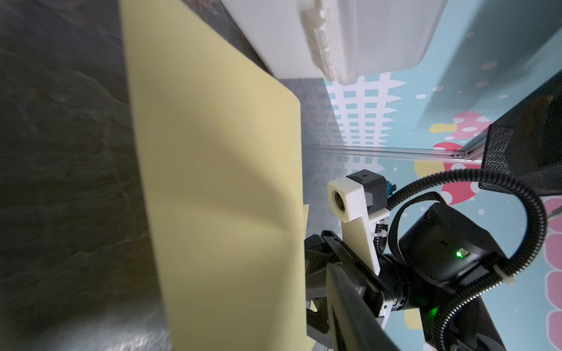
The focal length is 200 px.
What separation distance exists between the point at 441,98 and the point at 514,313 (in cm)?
69.8

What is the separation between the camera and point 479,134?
1.933ft

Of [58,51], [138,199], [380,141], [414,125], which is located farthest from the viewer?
[380,141]

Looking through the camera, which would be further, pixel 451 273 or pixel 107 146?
pixel 451 273

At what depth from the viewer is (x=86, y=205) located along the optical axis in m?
0.074

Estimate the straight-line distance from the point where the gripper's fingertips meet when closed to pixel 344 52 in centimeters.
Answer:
13.8

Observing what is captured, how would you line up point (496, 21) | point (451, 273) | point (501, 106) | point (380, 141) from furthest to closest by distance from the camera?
1. point (380, 141)
2. point (501, 106)
3. point (496, 21)
4. point (451, 273)

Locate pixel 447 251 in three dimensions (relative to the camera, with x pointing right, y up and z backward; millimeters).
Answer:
(151, -70, -180)

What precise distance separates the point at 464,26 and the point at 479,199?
66.8 cm

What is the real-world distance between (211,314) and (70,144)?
0.091 meters

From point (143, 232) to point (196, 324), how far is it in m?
0.051

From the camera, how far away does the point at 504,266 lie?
6.58 inches

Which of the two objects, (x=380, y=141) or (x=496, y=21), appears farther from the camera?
(x=380, y=141)

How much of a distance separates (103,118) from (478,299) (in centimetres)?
31.5

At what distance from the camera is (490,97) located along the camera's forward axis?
0.427m

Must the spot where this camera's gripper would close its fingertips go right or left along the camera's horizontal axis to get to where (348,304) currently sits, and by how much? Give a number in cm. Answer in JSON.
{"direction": "right", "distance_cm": 2.3}

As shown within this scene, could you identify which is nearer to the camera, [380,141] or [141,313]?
[141,313]

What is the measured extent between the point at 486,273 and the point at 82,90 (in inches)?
11.62

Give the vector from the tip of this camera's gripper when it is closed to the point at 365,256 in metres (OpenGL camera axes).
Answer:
(0.078, -0.027, -0.094)

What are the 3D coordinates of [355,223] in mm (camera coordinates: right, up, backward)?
(66, -46, -181)

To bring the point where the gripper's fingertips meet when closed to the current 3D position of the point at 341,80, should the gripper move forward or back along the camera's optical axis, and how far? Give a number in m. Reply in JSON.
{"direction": "forward", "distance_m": 0.067}

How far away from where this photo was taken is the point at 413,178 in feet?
2.579

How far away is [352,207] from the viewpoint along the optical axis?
16.7 centimetres

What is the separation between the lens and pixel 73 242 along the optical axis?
0.071m

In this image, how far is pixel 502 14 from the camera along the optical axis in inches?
10.24

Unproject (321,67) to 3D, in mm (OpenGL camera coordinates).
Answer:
(29, 74, -149)

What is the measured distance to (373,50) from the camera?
0.135m
